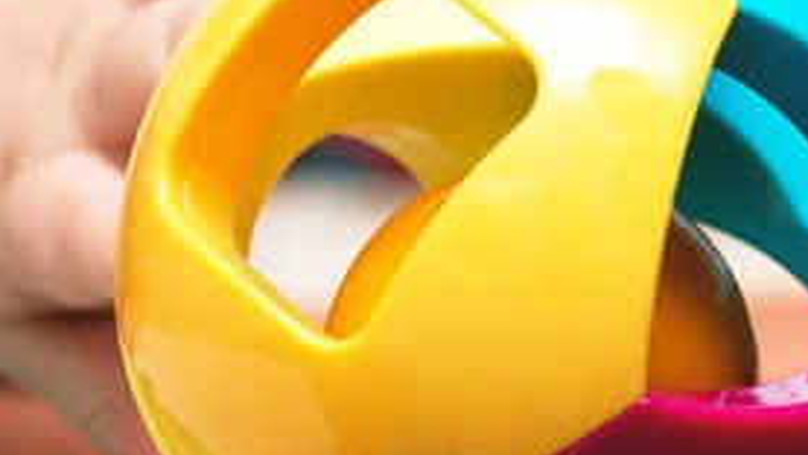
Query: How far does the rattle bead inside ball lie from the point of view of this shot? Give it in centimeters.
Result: 39.3 centimetres.
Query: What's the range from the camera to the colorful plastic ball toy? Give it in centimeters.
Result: 36.5 centimetres.
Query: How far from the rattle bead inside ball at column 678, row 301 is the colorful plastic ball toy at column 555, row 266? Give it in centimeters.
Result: 3.4 centimetres.
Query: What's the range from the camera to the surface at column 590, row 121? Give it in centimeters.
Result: 36.8 centimetres.
